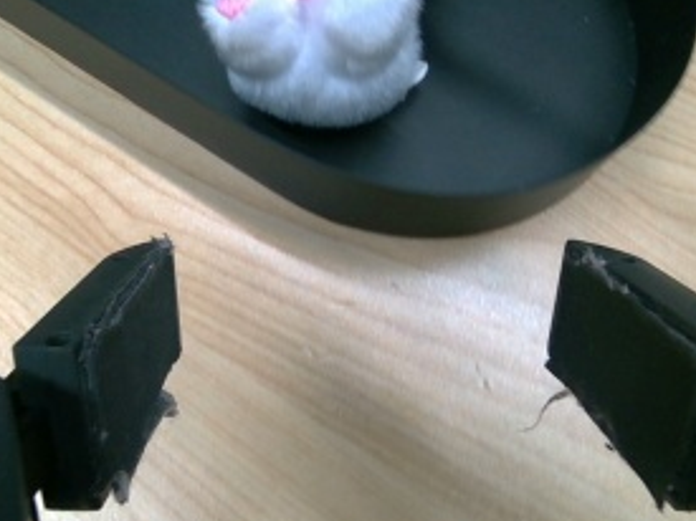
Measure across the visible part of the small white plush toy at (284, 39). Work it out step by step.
Real span: about 5.0 cm
Opposite edges: (211, 39), (418, 39)
Apparent span = 418 - 211 = 207 px
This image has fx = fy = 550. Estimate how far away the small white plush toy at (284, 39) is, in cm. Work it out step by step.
Distance from the camera = focal length * real span / apparent span = 550 * 5.0 / 207 = 13.3 cm
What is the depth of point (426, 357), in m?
0.15
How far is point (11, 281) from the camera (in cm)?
15.1
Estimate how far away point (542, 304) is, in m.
0.15
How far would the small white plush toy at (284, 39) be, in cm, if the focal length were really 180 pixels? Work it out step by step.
Distance from the camera = focal length * real span / apparent span = 180 * 5.0 / 207 = 4.3 cm
